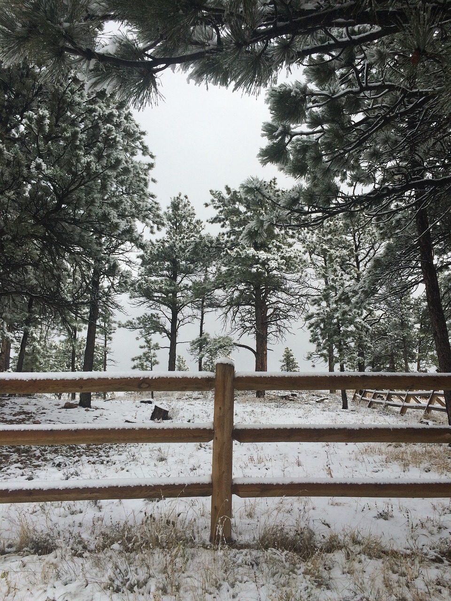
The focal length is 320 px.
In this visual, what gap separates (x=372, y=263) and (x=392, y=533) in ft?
22.3

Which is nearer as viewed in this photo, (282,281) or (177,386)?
(177,386)

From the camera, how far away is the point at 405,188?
11.7 feet

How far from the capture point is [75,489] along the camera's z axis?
9.18 feet

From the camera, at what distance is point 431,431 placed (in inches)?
121

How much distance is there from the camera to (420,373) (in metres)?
3.11

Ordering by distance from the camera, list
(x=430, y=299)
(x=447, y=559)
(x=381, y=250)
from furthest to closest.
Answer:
(x=381, y=250)
(x=430, y=299)
(x=447, y=559)

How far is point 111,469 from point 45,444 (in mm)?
3400

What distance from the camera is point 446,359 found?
7207 mm

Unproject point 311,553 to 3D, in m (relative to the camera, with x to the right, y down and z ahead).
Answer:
(0.71, 2.09, 2.65)

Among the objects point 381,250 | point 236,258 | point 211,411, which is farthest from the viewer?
point 236,258

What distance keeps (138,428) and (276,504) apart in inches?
79.2

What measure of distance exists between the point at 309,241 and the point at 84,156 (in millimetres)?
15008

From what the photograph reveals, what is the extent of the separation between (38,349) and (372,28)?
26853 mm

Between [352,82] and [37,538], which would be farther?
[352,82]

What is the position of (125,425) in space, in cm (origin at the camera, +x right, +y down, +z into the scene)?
(-91, 113, 293)

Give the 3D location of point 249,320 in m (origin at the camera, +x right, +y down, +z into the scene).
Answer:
(1.26, 1.06, 17.09)

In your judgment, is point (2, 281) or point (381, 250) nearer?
point (2, 281)

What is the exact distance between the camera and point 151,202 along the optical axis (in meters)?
12.6

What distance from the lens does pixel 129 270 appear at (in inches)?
450

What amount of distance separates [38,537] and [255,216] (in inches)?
173

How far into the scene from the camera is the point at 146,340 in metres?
24.8

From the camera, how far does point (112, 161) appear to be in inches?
293
